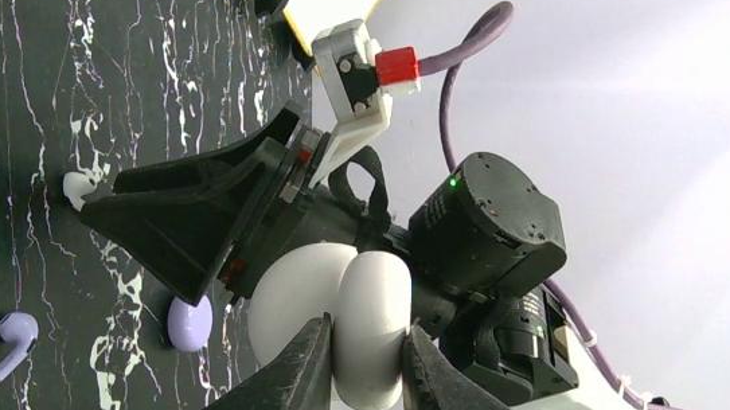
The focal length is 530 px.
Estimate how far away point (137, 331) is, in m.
0.363
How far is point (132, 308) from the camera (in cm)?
35.7
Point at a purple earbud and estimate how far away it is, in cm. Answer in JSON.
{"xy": [19, 327], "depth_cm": 24.9}
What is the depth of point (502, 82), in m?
0.814
